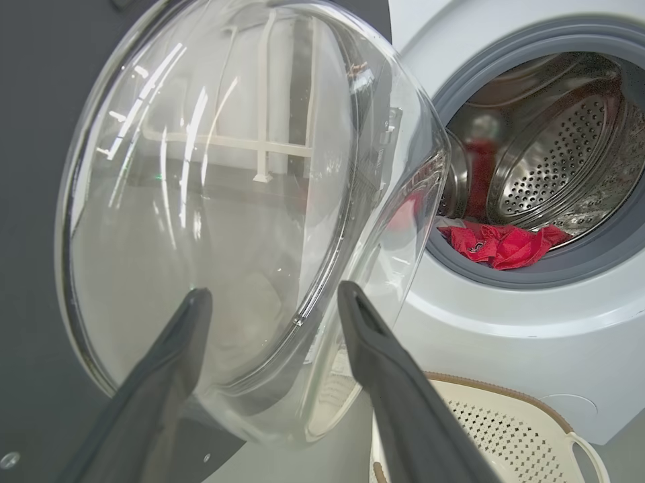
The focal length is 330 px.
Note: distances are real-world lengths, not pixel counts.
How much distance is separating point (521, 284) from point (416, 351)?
189mm

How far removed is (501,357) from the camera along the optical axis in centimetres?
55.1

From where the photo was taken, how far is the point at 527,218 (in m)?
0.775

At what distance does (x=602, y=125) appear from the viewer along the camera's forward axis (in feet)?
2.185

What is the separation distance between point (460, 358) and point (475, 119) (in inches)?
18.36

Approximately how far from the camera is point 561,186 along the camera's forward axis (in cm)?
73.4

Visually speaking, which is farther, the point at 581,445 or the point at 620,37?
the point at 581,445

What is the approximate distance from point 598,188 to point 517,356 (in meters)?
0.390

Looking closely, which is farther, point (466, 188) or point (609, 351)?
point (466, 188)

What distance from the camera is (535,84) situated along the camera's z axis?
63.6 cm

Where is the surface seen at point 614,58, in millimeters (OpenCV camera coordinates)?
(332, -210, 392)

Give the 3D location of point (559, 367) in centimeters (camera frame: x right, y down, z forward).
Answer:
(35.8, 19.3, 54.1)

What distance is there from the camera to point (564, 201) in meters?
0.736

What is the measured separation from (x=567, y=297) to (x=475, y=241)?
140mm

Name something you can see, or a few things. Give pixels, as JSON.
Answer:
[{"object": "door glass", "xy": [230, 222]}]

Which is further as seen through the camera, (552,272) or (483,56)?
(552,272)

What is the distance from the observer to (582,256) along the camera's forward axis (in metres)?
0.481

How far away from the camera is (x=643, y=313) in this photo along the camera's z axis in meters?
0.471
